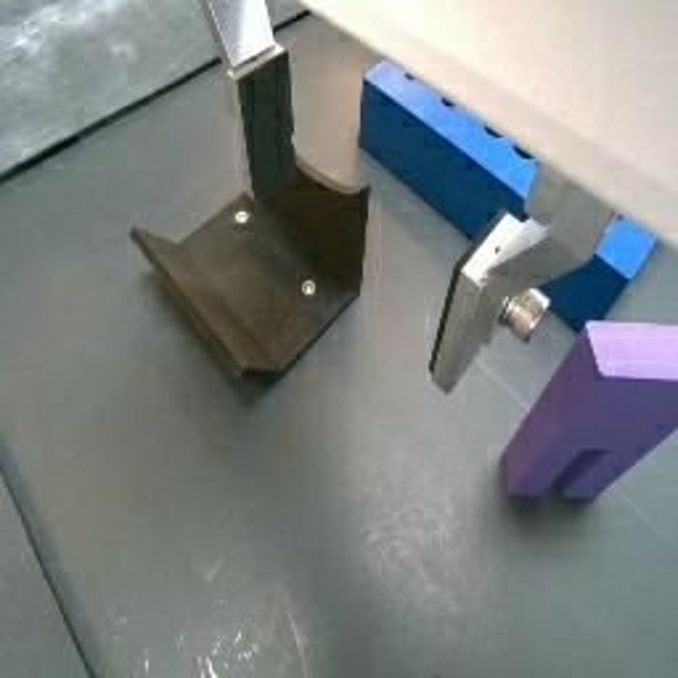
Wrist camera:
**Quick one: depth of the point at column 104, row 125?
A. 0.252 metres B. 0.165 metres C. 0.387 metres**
C

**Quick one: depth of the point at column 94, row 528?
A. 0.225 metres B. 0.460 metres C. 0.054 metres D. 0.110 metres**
A

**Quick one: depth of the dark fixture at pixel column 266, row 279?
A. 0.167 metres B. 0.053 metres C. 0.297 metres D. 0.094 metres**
C

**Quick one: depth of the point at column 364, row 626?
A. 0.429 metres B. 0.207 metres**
B

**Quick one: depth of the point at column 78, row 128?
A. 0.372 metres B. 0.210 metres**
A

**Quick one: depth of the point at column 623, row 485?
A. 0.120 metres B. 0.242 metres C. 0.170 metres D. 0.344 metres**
B

